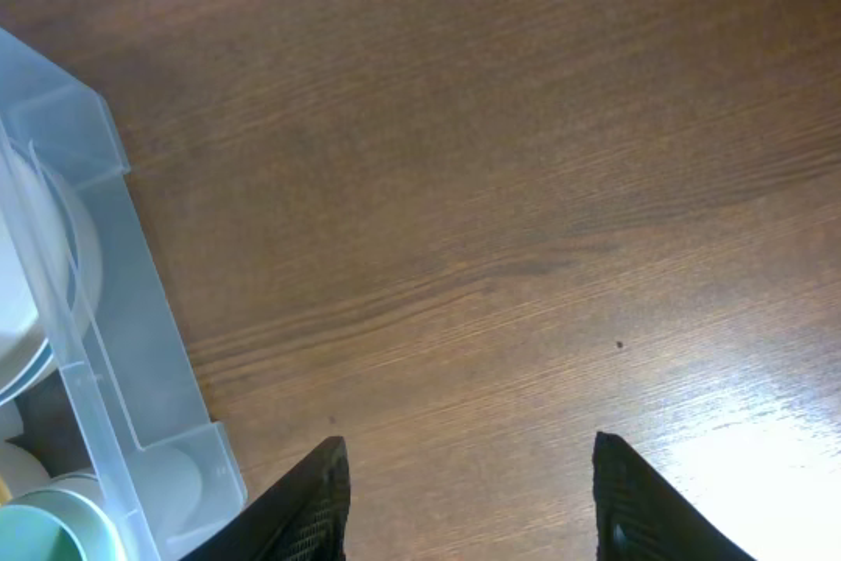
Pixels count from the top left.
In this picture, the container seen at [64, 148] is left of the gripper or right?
left
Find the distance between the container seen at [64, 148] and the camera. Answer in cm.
36
